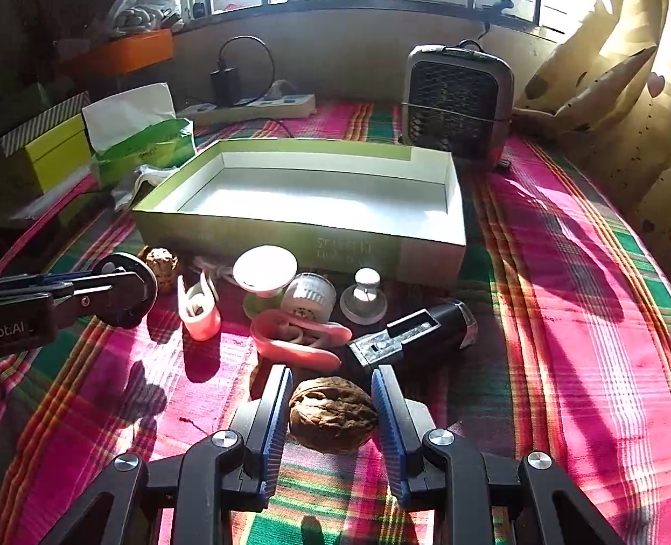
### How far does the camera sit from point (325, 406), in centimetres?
9.8

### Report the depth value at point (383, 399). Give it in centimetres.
9.5

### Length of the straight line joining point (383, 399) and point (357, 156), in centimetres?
25.7

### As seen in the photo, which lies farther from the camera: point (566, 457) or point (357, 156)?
point (357, 156)

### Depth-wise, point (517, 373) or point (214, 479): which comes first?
point (214, 479)

